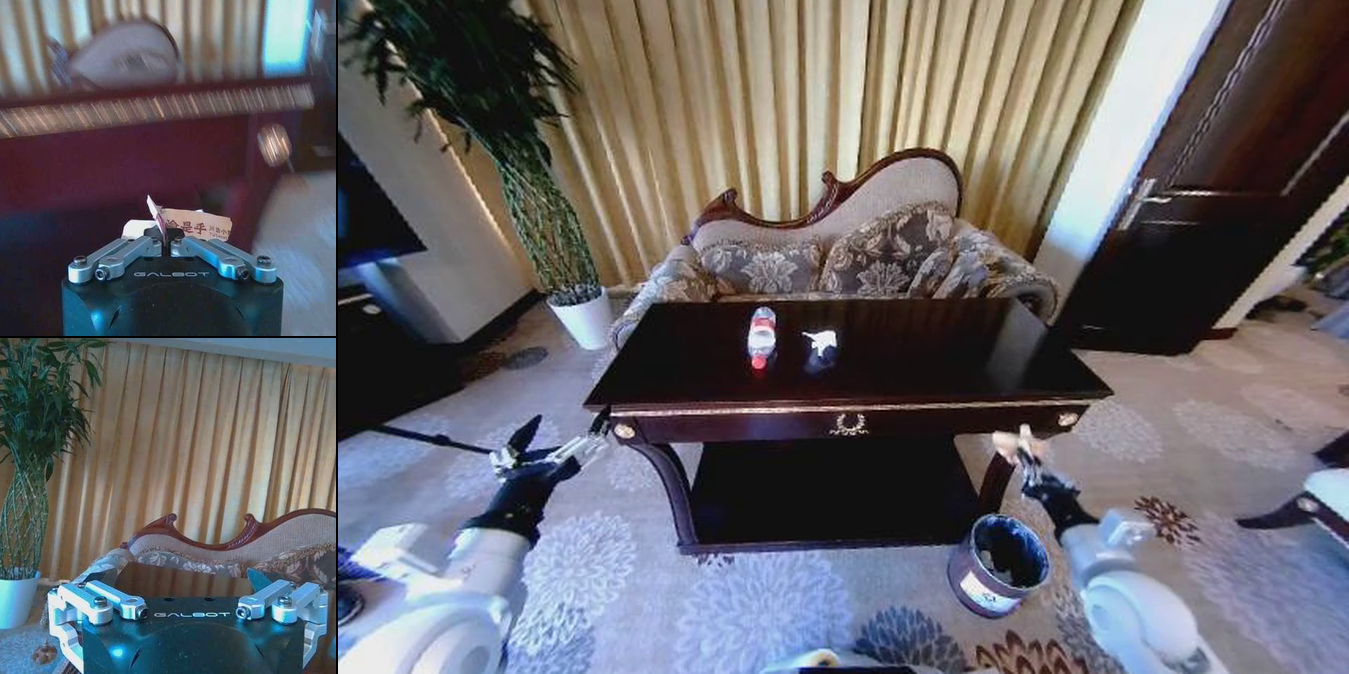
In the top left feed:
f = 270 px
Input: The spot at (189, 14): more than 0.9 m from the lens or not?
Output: yes
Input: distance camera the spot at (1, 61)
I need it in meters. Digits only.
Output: 1.67
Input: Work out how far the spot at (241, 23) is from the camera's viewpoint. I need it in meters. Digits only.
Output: 1.94
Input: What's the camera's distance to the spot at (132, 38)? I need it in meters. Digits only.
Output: 1.49
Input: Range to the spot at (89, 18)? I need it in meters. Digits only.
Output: 1.69
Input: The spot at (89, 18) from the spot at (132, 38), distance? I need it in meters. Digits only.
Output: 0.43
